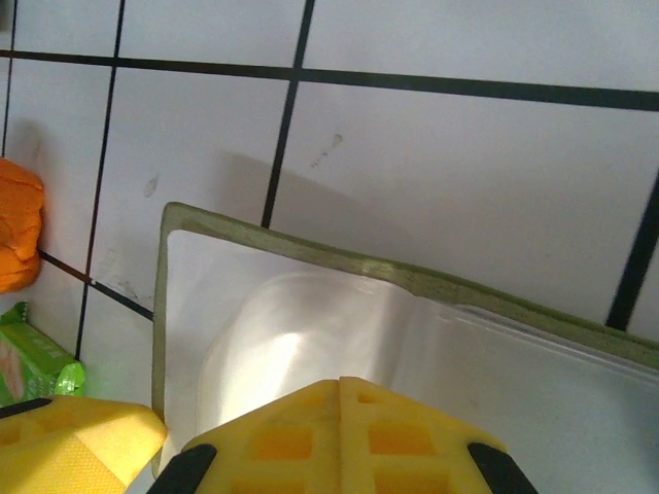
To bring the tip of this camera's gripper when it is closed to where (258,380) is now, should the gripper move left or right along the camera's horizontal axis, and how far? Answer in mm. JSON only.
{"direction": "left", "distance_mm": 22}

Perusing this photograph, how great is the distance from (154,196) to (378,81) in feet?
0.33

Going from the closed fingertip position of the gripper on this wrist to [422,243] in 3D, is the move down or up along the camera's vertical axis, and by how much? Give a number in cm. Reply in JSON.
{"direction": "up", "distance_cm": 3.7}

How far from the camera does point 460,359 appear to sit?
0.10 metres

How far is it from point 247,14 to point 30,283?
184 mm

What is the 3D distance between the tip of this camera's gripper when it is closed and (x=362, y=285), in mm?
29

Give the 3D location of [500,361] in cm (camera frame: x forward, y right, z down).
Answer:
(9.8, 4.2, 2.7)

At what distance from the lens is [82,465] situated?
0.12 m

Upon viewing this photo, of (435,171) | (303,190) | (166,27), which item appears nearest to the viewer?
(435,171)

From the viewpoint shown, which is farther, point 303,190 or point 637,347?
point 303,190

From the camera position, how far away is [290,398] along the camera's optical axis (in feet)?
0.26

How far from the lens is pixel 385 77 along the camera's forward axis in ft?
0.37

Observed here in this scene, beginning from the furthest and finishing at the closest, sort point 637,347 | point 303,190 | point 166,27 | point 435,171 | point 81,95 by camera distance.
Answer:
point 81,95
point 166,27
point 303,190
point 435,171
point 637,347

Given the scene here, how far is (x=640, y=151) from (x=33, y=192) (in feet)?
0.80

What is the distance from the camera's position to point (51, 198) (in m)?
0.21

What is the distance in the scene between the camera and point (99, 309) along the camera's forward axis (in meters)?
0.19

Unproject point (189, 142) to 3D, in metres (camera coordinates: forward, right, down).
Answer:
(0.153, -0.053, -0.041)

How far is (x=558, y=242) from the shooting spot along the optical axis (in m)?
0.09

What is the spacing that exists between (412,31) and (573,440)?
0.357 feet

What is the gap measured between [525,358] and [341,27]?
0.10 m

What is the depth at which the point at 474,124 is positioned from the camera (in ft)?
0.33

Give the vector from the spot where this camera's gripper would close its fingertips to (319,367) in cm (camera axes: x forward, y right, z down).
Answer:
(1.8, -0.5, -0.3)

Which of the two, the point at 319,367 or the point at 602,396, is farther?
the point at 319,367

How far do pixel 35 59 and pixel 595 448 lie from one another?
11.23 inches

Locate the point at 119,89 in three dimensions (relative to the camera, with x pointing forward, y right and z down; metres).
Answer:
(0.175, -0.091, -0.070)

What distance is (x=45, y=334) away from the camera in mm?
213
